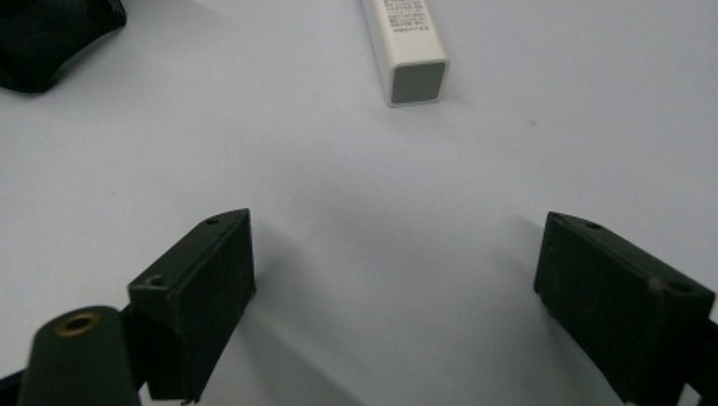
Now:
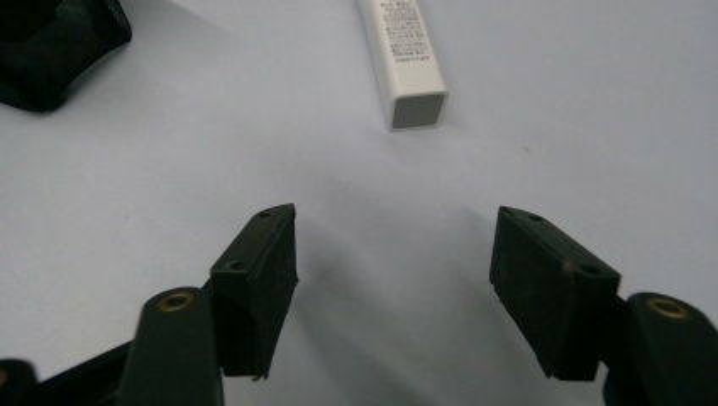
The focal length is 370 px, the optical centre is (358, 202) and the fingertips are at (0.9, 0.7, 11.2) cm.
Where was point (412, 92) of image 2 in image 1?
[411, 60]
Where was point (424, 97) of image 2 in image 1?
[424, 66]
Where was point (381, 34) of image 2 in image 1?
[379, 6]
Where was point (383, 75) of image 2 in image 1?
[381, 47]
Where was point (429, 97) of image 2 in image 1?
[429, 66]
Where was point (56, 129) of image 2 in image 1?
[45, 110]
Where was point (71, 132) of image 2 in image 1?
[60, 113]
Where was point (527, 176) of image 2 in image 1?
[537, 152]
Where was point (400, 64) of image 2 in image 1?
[398, 33]
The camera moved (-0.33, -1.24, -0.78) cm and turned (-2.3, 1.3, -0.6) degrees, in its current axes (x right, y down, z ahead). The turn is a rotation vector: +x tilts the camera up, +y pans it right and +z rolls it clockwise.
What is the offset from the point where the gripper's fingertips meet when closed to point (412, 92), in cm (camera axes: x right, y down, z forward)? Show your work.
Same point in image 1: (411, 60)
Lens distortion: small
Without the rotation = (411, 60) rotated by (2.3, -1.3, 0.6) degrees = (405, 44)
Parallax in y = 44 − 92 = -48 px
Pixels from centre = 44 − 202 = -158 px
Depth = (focal length × move down − pixels from centre × move ahead) / parallax = (370 × (-1.24) − (-158) × (-0.78)) / (-48) = (-458.8 − 123.24) / (-48) = -582.04 / (-48) = 12.1 cm
Right of the camera = (x − centre x) × depth / focal length = (412 − 358) × 12.1 / 370 = 1.8 cm
Down from the camera = (y − centre y) × depth / focal length = (92 − 202) × 12.1 / 370 = -3.6 cm
Offset = (right, down, depth) − fingertips = (1.8, -3.6, 12.1) − (0.9, 0.7, 11.2) = (0.9, -4.3, 0.9) cm
If I closed now, would that point be between the fingertips? no
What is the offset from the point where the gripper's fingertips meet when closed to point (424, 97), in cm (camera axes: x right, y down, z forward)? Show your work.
Same point in image 1: (424, 66)
Lens distortion: small
Without the rotation = (424, 66) rotated by (2.3, -1.3, 0.6) degrees = (418, 50)
Parallax in y = 50 − 97 = -47 px
Pixels from centre = 50 − 202 = -152 px
Depth = (focal length × move down − pixels from centre × move ahead) / parallax = (370 × (-1.24) − (-152) × (-0.78)) / (-47) = (-458.8 − 118.56) / (-47) = -577.36 / (-47) = 12.3 cm
Right of the camera = (x − centre x) × depth / focal length = (424 − 358) × 12.3 / 370 = 2.2 cm
Down from the camera = (y − centre y) × depth / focal length = (97 − 202) × 12.3 / 370 = -3.5 cm
Offset = (right, down, depth) − fingertips = (2.2, -3.5, 12.3) − (0.9, 0.7, 11.2) = (1.3, -4.2, 1.1) cm
If I closed now, would that point be between the fingertips? no
